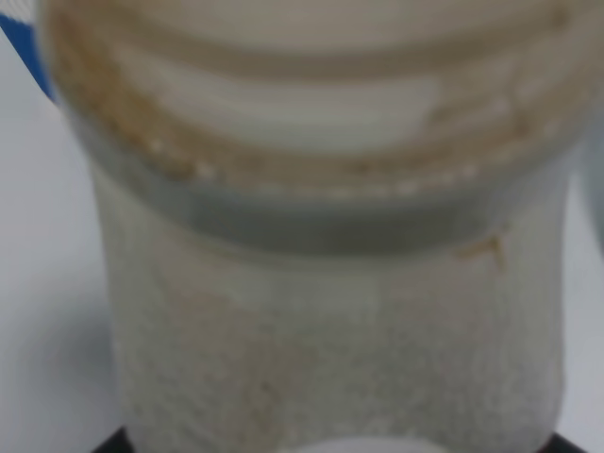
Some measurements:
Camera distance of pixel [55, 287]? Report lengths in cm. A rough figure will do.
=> 23 cm
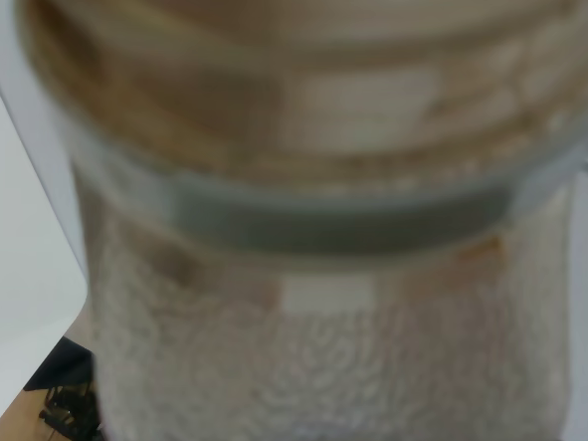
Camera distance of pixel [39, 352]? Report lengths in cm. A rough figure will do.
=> 45 cm
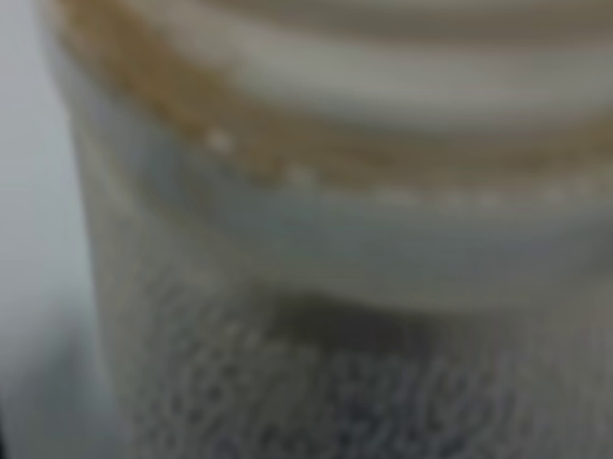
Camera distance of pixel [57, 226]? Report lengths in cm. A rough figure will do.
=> 19 cm
